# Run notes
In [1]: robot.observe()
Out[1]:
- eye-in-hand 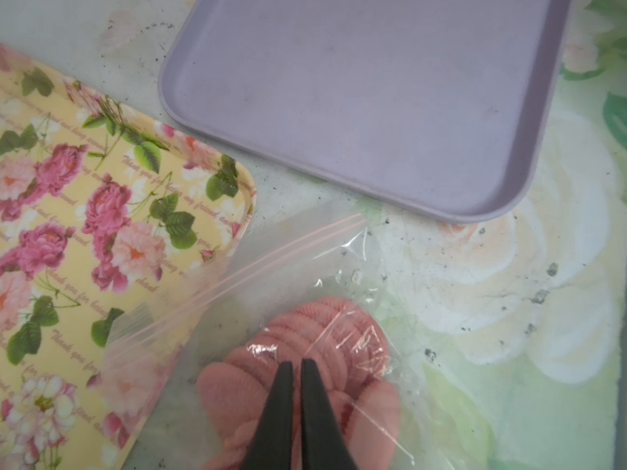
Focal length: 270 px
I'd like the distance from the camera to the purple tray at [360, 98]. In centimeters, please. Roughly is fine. 16
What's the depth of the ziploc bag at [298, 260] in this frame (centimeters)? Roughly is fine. 15
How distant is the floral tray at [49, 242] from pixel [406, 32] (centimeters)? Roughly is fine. 26
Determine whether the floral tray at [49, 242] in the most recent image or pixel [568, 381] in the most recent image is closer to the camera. pixel [568, 381] in the most recent image
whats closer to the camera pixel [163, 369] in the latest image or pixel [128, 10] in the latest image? pixel [163, 369] in the latest image
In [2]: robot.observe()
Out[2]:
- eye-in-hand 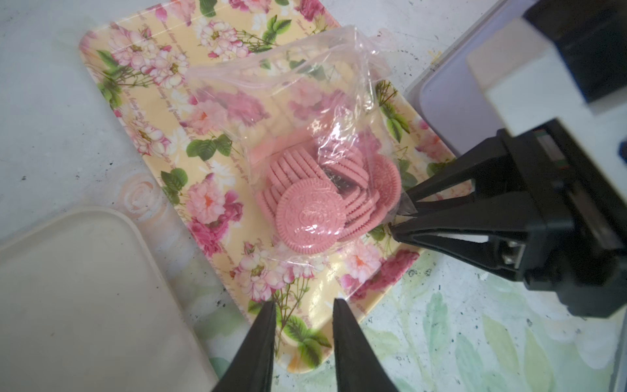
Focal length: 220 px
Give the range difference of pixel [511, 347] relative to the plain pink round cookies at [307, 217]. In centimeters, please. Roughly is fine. 5
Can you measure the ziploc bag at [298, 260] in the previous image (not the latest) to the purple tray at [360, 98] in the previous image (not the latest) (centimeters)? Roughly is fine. 10
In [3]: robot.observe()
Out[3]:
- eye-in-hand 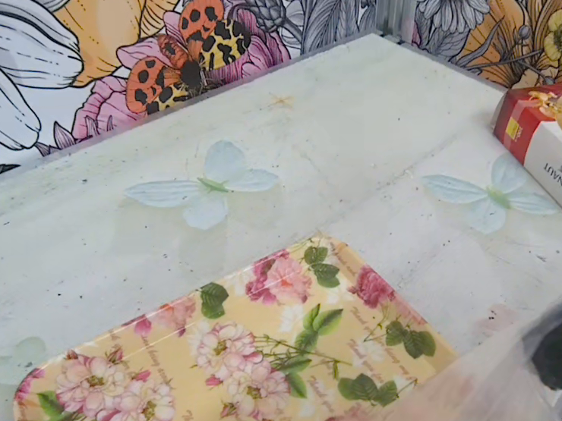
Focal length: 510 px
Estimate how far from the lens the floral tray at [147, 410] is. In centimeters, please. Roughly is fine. 29
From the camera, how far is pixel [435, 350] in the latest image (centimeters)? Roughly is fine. 29
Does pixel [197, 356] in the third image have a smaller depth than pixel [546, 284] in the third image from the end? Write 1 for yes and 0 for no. 0
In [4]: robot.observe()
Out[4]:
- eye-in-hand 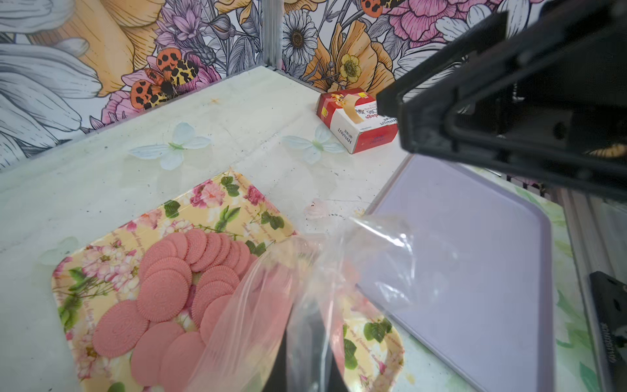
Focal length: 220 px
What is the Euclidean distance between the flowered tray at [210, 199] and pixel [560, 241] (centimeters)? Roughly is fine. 53
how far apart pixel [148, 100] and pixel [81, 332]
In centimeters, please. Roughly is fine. 40
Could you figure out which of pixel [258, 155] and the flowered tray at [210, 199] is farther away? pixel [258, 155]
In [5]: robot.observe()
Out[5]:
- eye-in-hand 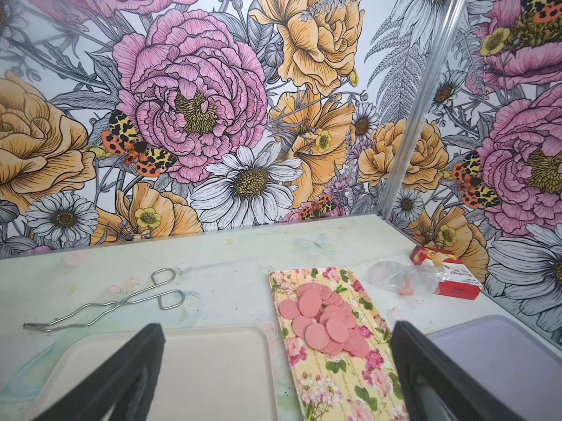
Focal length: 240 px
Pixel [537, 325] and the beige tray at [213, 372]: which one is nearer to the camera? beige tray at [213, 372]
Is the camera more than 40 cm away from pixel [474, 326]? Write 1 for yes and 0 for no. 1
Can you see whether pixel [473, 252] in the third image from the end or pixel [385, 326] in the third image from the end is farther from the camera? pixel [473, 252] in the third image from the end
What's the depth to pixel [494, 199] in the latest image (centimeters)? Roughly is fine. 65
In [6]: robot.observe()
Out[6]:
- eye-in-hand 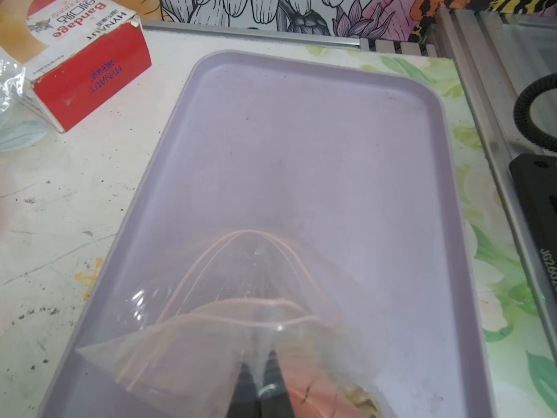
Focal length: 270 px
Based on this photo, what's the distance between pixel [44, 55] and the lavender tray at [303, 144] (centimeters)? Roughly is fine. 21
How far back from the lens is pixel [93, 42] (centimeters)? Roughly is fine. 21
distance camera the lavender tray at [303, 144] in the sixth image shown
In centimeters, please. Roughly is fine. 23
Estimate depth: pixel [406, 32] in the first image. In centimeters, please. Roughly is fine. 17
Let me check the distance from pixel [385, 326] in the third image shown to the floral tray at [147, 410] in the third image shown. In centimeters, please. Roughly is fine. 15
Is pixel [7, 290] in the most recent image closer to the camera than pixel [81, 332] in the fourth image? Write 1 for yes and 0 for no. 1
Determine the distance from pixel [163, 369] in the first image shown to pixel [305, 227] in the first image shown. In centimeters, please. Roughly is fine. 10
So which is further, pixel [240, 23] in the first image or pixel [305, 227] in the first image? pixel [240, 23] in the first image
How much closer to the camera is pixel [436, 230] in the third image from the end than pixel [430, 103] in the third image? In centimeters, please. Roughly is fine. 23
